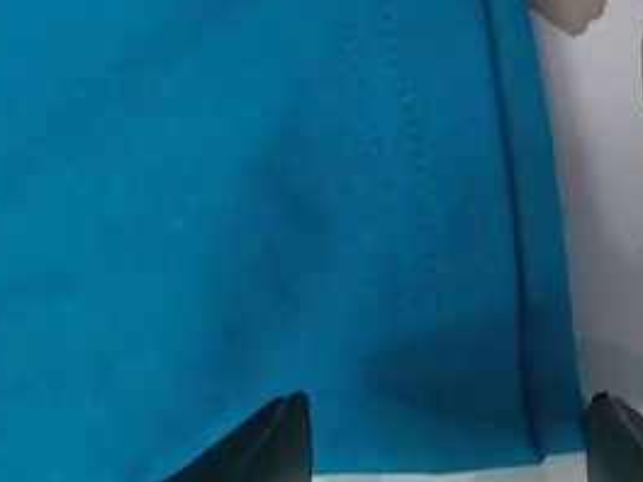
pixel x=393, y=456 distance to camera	16.7 centimetres
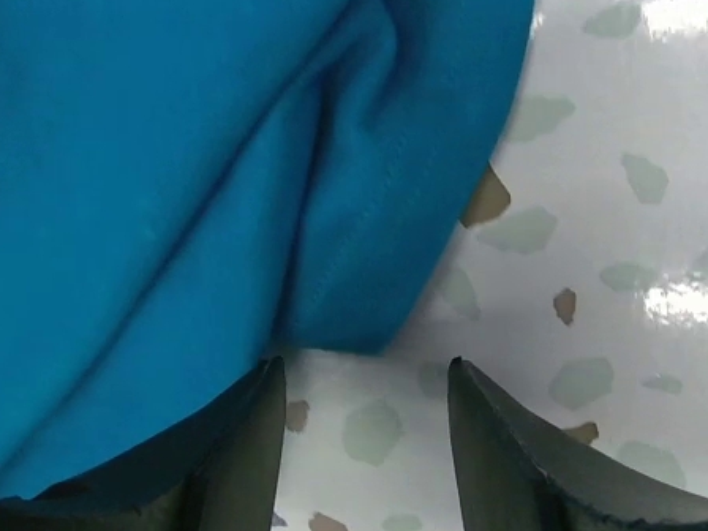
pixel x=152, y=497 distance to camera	6.9 centimetres
